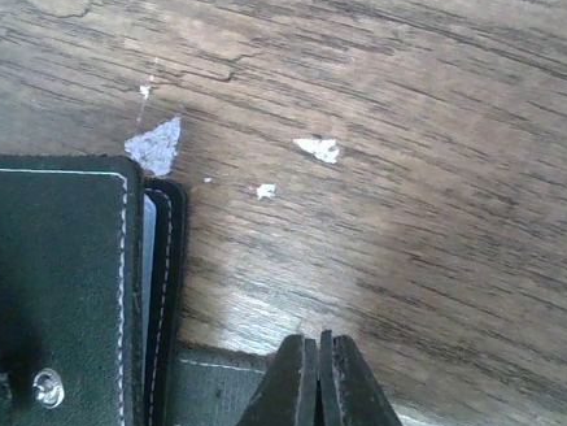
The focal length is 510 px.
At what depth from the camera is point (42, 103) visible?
137 mm

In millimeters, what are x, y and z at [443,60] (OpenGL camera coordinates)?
(35, 33, -108)

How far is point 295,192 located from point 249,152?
1.5cm

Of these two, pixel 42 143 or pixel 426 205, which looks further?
pixel 42 143

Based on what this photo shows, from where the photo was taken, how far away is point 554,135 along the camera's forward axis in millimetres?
102

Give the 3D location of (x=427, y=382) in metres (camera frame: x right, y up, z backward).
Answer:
(0.032, -0.037, -0.113)

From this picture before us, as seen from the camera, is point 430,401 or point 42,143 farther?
point 42,143

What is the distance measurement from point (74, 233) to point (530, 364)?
10.1cm

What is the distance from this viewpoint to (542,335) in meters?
0.105

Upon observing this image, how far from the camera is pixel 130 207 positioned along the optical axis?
105 mm

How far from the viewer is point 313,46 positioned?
0.379 feet

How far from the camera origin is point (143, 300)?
11.7 cm

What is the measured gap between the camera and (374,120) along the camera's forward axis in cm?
11.3

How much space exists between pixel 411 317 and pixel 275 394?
0.052m

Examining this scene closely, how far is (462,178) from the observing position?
10.8cm

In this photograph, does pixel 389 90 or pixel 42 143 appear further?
pixel 42 143

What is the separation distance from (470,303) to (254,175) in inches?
2.23

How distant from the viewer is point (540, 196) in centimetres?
10.4

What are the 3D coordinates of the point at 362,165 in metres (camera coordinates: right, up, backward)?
(0.018, 0.011, -0.114)

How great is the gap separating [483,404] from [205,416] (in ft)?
0.215

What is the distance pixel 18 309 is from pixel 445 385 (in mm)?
97
